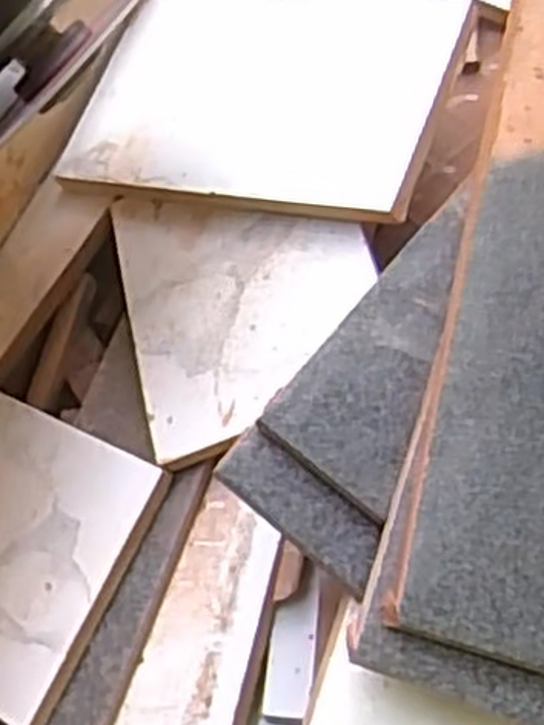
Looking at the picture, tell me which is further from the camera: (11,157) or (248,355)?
(11,157)

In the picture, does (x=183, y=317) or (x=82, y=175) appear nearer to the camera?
(x=183, y=317)

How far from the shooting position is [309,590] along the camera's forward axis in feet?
1.08

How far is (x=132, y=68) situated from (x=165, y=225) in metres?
0.07

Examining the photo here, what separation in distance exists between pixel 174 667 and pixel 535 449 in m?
0.14

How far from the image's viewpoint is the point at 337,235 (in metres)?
0.34

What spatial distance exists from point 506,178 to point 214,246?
10.7cm

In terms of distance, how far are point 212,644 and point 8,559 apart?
0.08 metres

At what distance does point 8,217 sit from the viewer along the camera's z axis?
400mm

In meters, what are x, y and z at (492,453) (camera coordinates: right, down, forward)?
(0.062, 0.026, 0.276)

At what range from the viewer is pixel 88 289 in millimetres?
397

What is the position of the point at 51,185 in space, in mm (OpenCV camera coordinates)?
(-88, -71, 407)

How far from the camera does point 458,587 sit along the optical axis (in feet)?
0.85

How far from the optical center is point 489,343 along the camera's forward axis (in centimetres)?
28.9

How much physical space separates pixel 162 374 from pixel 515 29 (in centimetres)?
17.0

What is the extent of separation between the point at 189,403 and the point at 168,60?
14.9 centimetres

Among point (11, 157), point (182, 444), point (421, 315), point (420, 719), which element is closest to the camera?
point (420, 719)

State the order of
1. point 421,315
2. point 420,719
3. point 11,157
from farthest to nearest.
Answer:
point 11,157 → point 421,315 → point 420,719

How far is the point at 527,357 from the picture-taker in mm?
290

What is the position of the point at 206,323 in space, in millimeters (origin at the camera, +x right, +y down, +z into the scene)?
(-22, -14, 349)

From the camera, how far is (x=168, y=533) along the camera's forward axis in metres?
0.34

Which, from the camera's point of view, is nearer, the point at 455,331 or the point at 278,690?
the point at 455,331

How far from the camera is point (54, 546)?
33.9 cm
